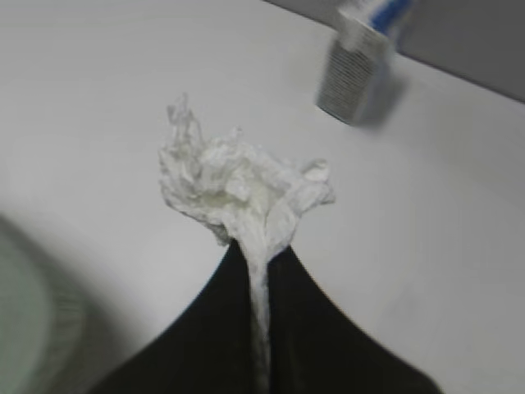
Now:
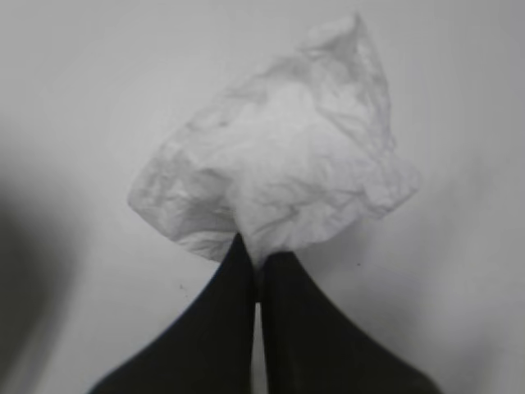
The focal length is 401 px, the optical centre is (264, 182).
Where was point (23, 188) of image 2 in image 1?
[147, 305]
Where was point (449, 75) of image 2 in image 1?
[368, 250]
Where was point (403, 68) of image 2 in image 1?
[344, 245]
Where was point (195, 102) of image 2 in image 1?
hidden
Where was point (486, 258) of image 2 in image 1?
[395, 351]
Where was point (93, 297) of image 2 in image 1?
hidden
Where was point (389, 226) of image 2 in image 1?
hidden
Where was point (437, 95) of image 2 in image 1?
[362, 260]
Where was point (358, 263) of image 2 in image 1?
hidden
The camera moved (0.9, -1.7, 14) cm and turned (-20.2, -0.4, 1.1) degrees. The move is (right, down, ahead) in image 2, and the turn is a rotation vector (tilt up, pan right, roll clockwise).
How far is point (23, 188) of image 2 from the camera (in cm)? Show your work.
Match in image 1: (147, 305)
Lens distortion: small
Corrected for the turn = (147, 305) rotated by (20.2, 0.4, -1.1) degrees = (156, 162)
Shift in x = 156 - 23 = 133 px
Pixels from centre = 156 - 264 = -108 px
Depth = (focal length × move right - pixels from centre × move ahead) / shift = (401 × 0.9 - (-108) × 14) / 133 = (360.9 - (-1512)) / 133 = 1872.9 / 133 = 14.1 cm
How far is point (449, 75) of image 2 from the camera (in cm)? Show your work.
Match in image 1: (368, 250)
Lens distortion: small
Corrected for the turn = (368, 250) rotated by (20.2, 0.4, -1.1) degrees = (371, 105)
Shift in x = 371 - 449 = -78 px
Pixels from centre = 371 - 264 = 107 px
Depth = (focal length × move right - pixels from centre × move ahead) / shift = (401 × 0.9 - 107 × 14) / (-78) = (360.9 - 1498) / (-78) = -1137.1 / (-78) = 14.6 cm
